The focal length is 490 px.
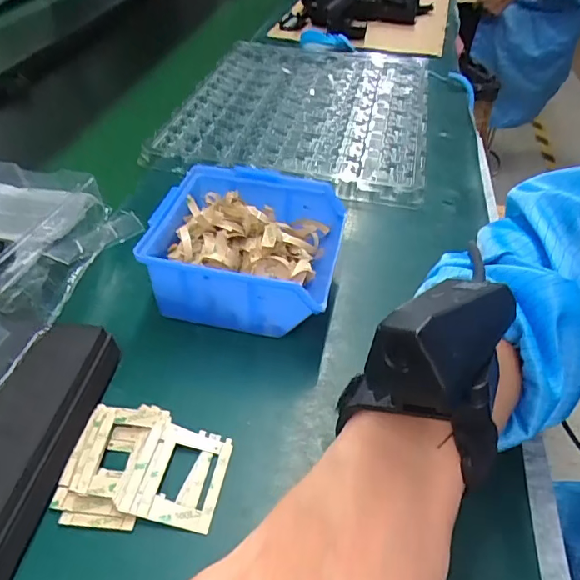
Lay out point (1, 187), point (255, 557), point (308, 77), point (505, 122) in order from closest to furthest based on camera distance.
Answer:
point (255, 557)
point (1, 187)
point (308, 77)
point (505, 122)

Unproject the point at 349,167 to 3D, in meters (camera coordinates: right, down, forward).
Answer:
(0.063, -0.128, 0.512)

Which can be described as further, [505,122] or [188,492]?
[505,122]

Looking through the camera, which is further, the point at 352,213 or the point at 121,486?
the point at 352,213

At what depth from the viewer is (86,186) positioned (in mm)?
398

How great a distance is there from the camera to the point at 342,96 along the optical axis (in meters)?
0.646

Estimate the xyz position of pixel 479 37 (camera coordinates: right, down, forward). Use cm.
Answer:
(53.5, -71.4, 137.6)

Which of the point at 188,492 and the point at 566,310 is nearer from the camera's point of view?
the point at 566,310

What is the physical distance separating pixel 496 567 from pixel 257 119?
1.616 feet

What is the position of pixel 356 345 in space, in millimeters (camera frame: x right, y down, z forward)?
(48, 40, 355)

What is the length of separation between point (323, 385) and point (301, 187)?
0.159 metres

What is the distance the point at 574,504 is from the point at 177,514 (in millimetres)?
289

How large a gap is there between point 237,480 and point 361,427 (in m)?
0.114

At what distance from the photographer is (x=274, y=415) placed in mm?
313

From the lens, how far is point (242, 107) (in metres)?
0.614

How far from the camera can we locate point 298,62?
0.702 meters

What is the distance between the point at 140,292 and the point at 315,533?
258 mm

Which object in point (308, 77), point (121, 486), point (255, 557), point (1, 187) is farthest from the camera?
point (308, 77)

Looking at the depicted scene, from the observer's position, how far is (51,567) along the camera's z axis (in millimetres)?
246

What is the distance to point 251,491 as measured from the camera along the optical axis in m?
0.276

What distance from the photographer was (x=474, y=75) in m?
1.404

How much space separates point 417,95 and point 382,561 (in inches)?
24.76

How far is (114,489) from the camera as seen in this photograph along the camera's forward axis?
26.8cm
